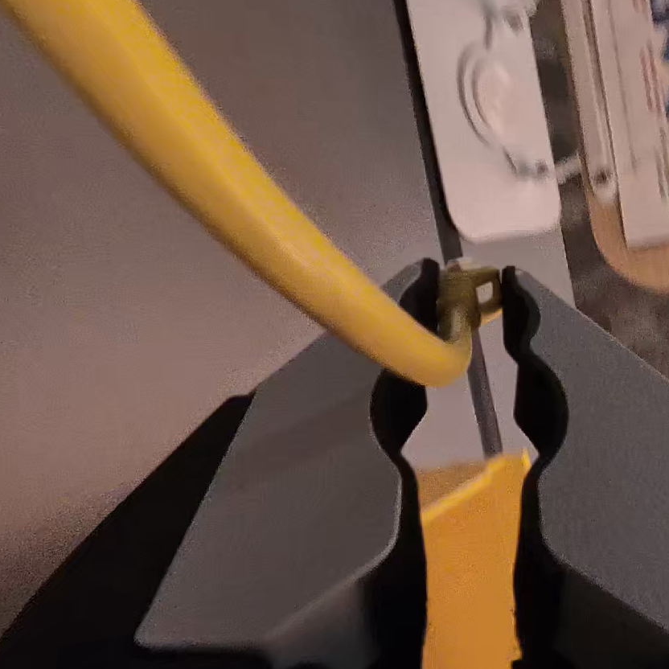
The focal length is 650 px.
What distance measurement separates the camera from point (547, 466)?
0.08 m

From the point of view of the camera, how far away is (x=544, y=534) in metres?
0.07

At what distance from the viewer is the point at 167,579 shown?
77 mm

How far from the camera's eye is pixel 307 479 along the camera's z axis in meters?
0.09

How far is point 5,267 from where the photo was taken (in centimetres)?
31.0

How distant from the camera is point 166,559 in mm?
79
